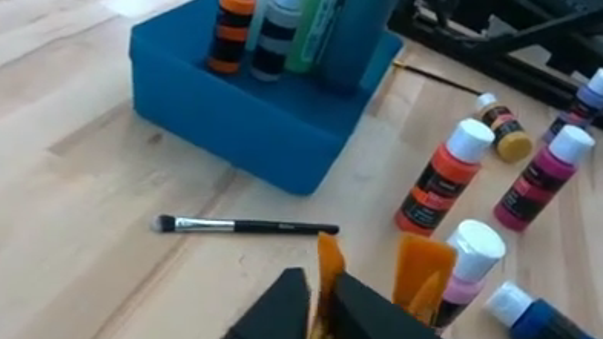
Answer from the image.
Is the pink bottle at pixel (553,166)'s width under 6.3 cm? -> Yep
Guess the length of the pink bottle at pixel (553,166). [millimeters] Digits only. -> 101
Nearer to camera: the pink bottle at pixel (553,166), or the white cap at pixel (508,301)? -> white cap
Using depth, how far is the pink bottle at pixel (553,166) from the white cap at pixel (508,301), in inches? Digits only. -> 5.4
